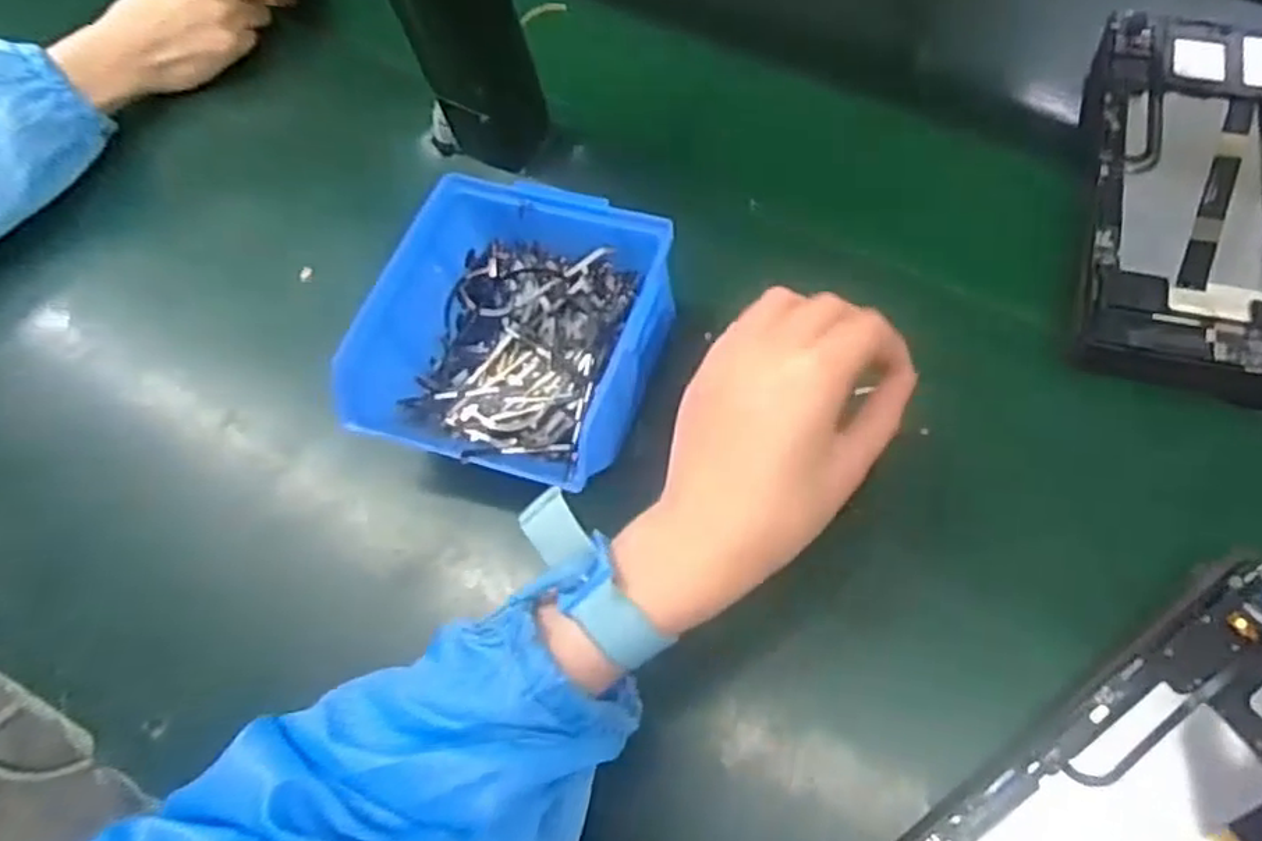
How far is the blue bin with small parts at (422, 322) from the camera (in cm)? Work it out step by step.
Edge pixels: (369, 290), (653, 369)
True size ~ 14.5 cm
Size in pixels = sqrt((653 - 369)**2 + (369 - 290)**2) = 295 px
Focal length ~ 840 px
Distance = focal length * true size / size in pixels = 840 * 14.5 / 295 = 41.3 cm
